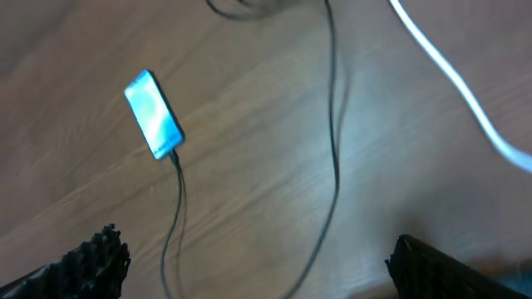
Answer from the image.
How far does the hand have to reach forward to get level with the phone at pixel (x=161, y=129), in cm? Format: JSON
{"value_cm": 37.9}

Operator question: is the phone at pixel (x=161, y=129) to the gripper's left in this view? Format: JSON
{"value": true}

